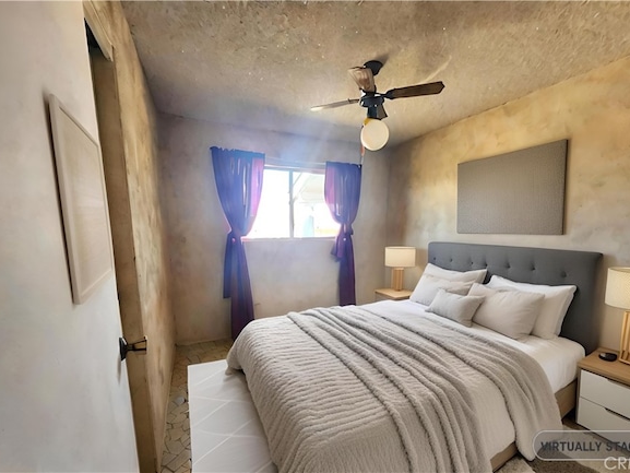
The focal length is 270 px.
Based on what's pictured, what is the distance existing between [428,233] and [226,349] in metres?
2.80

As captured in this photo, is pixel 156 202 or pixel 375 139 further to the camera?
pixel 156 202

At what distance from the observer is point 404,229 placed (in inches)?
150

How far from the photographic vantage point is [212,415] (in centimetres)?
189

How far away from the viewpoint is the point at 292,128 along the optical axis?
3.28 meters

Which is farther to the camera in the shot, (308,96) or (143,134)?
(308,96)

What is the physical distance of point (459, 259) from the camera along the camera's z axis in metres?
2.92

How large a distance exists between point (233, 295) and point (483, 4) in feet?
10.6

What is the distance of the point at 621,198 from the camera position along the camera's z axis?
73.7 inches

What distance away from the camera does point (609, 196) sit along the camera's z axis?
6.33 ft

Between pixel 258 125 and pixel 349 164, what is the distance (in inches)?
52.1

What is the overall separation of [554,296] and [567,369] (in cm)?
52

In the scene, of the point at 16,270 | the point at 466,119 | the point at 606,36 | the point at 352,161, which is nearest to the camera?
the point at 16,270

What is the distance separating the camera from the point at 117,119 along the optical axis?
1358 millimetres

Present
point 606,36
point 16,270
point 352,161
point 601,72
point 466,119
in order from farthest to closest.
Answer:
1. point 352,161
2. point 466,119
3. point 601,72
4. point 606,36
5. point 16,270

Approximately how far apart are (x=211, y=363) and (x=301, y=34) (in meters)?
2.82

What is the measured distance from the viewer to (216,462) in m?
1.53

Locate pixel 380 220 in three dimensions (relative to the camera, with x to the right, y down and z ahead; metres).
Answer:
(1.00, -0.25, 4.09)

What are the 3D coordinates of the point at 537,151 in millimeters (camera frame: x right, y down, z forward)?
(1937, -740, 2306)

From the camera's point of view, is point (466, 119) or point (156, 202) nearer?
point (156, 202)

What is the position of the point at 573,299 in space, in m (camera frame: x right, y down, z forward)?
(1.99, 0.49, 2.03)

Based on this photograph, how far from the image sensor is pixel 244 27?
1600 millimetres

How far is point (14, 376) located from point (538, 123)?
3289 millimetres
